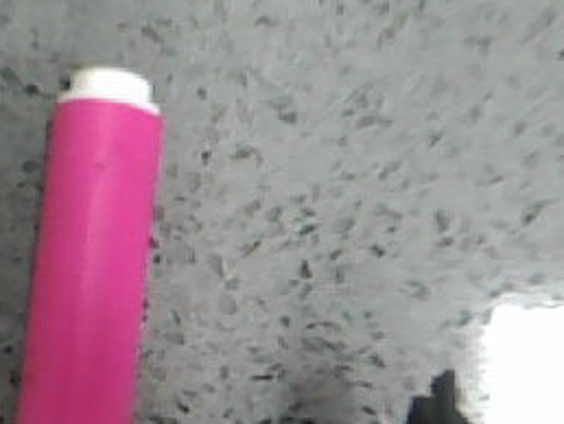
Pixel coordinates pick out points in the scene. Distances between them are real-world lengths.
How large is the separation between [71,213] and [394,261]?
0.172ft

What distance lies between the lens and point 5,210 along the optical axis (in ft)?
0.52

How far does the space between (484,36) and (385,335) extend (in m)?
0.05

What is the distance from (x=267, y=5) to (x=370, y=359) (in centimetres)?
5.6

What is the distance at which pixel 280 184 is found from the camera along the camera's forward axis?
0.16 metres

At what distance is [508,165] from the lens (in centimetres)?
16.2

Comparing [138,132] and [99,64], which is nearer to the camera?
[138,132]

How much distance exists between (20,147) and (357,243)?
0.05 m

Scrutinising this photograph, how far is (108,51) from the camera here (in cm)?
16.4

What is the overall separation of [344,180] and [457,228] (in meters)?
0.02

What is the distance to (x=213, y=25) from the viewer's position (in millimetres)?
165

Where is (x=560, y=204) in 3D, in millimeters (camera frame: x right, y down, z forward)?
(40, -1, 161)

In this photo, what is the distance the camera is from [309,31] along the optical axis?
16.5 centimetres

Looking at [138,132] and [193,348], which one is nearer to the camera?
[138,132]

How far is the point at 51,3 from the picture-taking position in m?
0.17

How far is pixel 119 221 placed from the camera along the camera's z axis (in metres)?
0.13

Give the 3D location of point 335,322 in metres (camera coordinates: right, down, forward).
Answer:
(0.008, 0.016, 0.157)

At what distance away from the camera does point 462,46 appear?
0.17 metres

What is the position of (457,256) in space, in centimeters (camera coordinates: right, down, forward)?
(2.5, 0.6, 15.9)

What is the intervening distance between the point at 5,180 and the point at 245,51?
1.63 inches

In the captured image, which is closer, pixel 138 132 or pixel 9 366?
pixel 138 132
